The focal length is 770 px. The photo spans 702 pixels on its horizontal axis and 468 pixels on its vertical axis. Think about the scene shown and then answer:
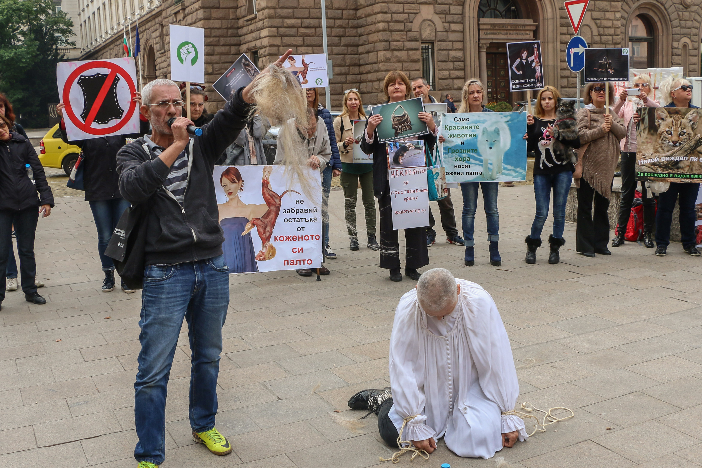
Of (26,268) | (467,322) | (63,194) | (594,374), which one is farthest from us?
(63,194)

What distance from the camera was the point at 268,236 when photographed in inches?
308

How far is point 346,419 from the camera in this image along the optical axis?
4587mm

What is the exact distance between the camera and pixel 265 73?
370cm

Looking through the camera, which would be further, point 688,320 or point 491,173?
point 491,173

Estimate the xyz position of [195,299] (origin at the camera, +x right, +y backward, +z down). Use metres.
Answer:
(-0.81, -3.95, 0.34)

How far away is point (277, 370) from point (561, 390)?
6.59 ft

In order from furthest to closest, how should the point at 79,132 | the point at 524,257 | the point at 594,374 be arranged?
the point at 524,257 > the point at 79,132 > the point at 594,374

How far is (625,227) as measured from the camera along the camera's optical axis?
991 centimetres

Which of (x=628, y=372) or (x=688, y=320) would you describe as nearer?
(x=628, y=372)

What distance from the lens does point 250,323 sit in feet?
22.5

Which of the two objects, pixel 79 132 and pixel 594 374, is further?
pixel 79 132

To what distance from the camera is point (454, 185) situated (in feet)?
30.5

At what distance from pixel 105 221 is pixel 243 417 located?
13.6 ft

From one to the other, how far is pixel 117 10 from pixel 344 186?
47681 mm

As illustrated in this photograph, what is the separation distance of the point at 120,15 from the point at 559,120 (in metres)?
48.0

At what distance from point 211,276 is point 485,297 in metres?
1.41

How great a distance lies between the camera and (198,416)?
14.0 feet

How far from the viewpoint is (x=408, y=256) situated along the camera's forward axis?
27.2ft

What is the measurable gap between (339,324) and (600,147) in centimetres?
412

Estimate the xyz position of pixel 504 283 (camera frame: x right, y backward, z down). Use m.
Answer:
(1.61, -8.01, 0.52)

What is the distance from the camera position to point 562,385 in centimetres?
504

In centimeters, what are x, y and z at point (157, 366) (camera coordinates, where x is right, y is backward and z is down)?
(-96, -377, 66)
